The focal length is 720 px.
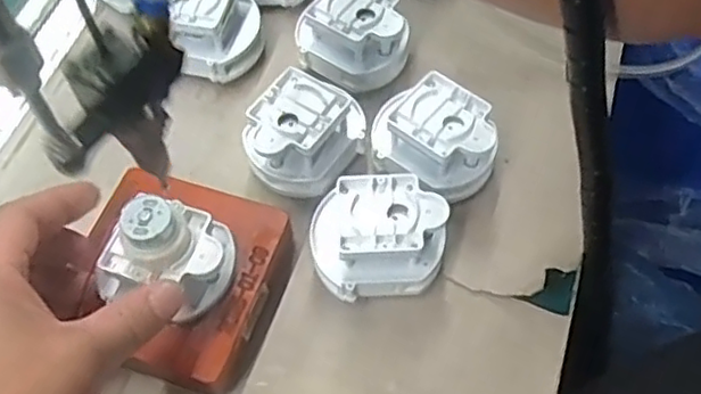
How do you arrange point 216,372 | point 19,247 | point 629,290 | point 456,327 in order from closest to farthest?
point 19,247 < point 216,372 < point 456,327 < point 629,290

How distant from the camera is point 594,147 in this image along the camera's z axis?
1.014 feet

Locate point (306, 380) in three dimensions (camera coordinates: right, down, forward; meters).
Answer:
(-0.023, 0.095, 0.372)

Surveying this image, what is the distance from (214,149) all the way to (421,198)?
148 millimetres

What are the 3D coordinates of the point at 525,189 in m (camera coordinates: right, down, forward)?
(0.101, -0.004, 0.416)

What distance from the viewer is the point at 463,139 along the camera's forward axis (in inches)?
15.15

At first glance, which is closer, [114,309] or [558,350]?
[114,309]

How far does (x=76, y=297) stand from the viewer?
1.141 feet

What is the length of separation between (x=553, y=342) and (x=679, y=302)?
225mm

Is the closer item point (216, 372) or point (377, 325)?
point (216, 372)

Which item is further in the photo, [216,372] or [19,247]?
[216,372]

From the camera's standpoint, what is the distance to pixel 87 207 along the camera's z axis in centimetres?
34.3

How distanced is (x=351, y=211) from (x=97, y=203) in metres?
0.124

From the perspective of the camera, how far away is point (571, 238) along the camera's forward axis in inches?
15.34

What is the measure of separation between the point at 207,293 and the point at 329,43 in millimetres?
174

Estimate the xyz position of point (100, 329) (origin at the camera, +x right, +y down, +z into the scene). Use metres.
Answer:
(-0.100, 0.053, 0.287)

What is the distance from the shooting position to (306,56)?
452mm

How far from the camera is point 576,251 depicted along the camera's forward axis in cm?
38.7

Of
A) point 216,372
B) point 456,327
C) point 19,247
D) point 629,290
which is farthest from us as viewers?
point 629,290

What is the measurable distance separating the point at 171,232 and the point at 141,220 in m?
0.015

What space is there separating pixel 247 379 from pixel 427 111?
6.78 inches

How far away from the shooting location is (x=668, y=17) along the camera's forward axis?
0.933 feet

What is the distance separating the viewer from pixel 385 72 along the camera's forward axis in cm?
44.7
